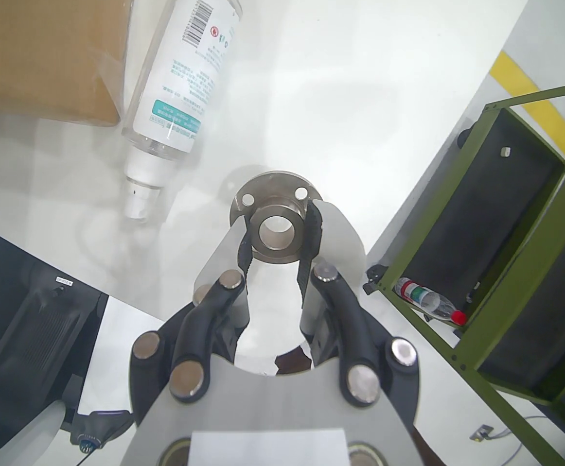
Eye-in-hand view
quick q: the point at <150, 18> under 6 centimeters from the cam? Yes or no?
no

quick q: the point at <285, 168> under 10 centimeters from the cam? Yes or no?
no

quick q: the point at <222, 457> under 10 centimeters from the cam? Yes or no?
yes

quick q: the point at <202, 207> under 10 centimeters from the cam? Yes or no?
no

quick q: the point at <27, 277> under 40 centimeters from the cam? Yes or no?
no

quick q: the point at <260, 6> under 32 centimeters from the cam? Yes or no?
yes

